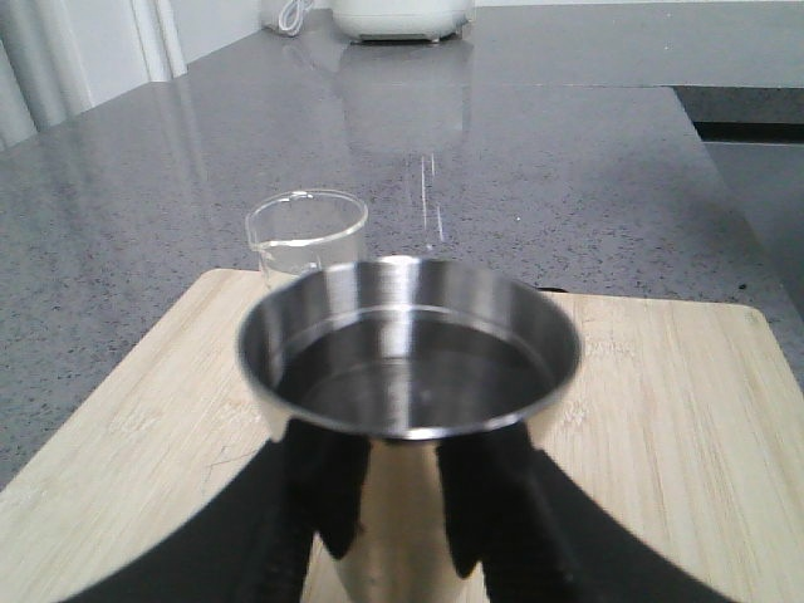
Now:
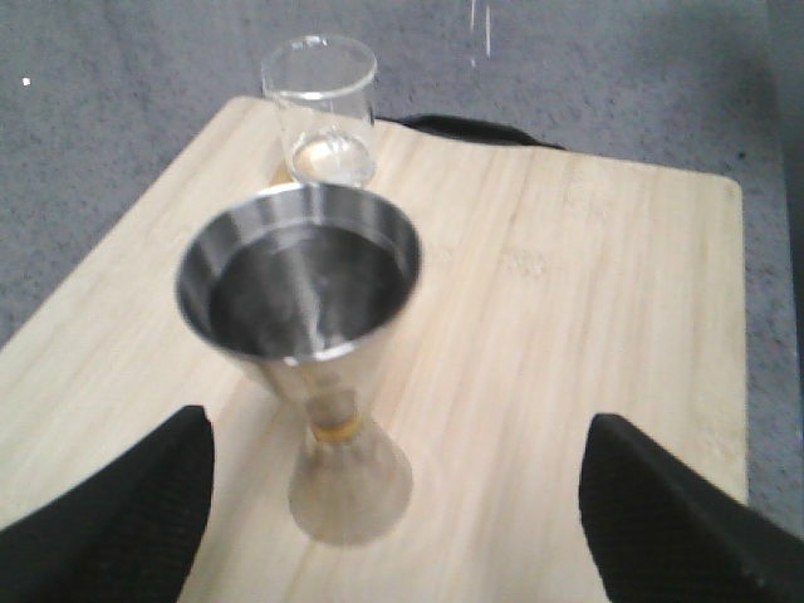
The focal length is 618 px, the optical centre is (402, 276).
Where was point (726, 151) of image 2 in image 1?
[726, 284]
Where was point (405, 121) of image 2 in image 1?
hidden
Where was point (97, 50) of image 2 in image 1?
[55, 242]
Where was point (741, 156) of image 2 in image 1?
[743, 287]
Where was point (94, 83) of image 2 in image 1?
[51, 273]
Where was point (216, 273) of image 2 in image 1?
moved
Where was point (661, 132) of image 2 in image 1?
[654, 271]
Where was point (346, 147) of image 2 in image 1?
hidden
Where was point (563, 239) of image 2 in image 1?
[595, 382]
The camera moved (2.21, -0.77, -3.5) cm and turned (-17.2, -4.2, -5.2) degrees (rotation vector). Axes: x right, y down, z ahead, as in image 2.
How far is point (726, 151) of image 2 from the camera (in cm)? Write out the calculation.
Match in image 1: (726, 284)
Lens distortion: small
With the camera's turn undone = (726, 284) rotated by (17.2, 4.2, 5.2) degrees = (806, 125)
Shift in x = 806 - 726 = 80 px
Pixels from centre = 806 - 402 = 404 px
Depth = (focal length * move right - pixels from centre * move ahead) / shift = (618 * 2.21 - 404 * (-3.5)) / 80 = (1365.78 - (-1414)) / 80 = 2779.78 / 80 = 34.7 cm
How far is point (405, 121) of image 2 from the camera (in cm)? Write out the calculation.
Match in image 1: hidden, so can't triangulate
Depth ≈ 36.9 cm
